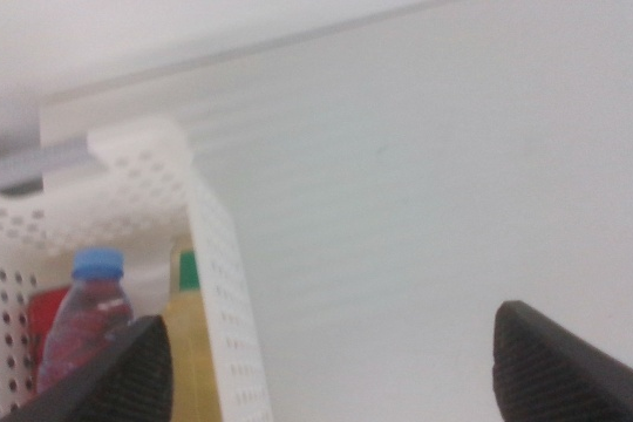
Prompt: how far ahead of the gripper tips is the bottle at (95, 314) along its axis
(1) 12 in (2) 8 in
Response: (2)

